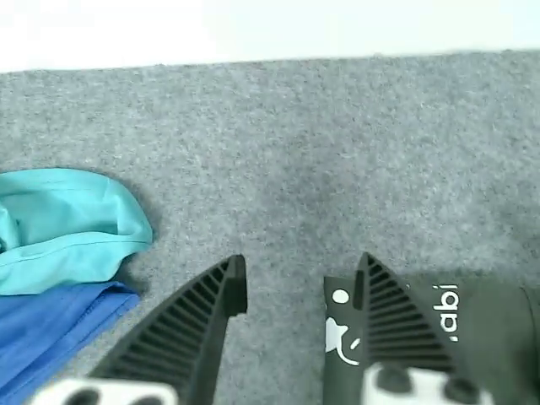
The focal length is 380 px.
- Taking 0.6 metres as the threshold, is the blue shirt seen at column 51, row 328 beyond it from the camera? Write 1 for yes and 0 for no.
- 0
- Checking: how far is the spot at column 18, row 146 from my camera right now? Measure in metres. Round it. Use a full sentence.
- The spot at column 18, row 146 has a depth from the camera of 0.31 metres.
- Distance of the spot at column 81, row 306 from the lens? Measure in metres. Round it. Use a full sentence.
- Measured from the camera, the spot at column 81, row 306 is 0.26 metres away.
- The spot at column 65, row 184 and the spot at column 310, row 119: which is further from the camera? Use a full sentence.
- Depth comparison of the spot at column 65, row 184 and the spot at column 310, row 119: the farther is the spot at column 310, row 119.
